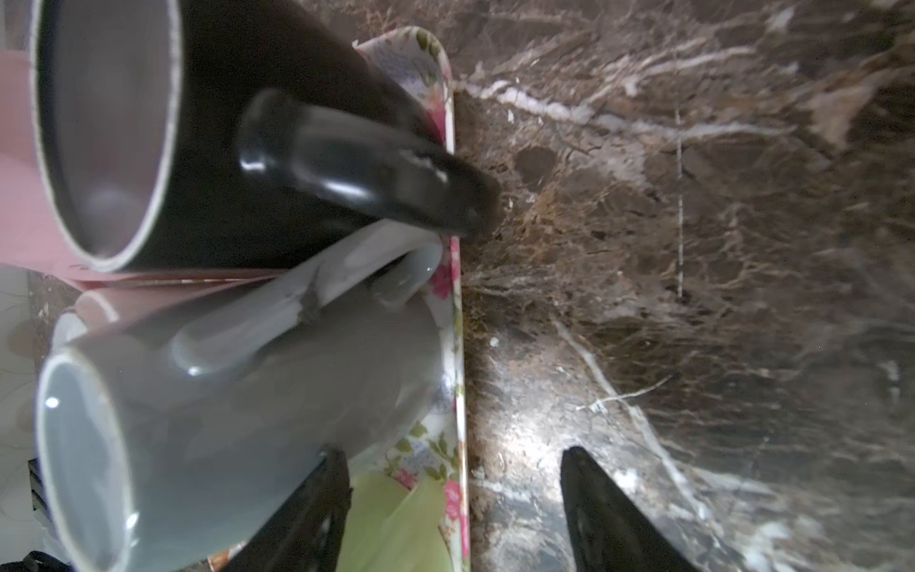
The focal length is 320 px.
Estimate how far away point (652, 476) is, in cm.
11.6
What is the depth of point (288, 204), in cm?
7.8
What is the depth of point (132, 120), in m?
0.067
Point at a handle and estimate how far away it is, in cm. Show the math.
Position in the image: (322, 151)
Edge pixels: (239, 127), (496, 211)
Span in pixels = sqrt((496 - 239)^2 + (211 - 127)^2) = 270 px
Physical span: about 5.7 cm
Depth = focal length * physical span / span in pixels = 320 * 5.7 / 270 = 6.8 cm
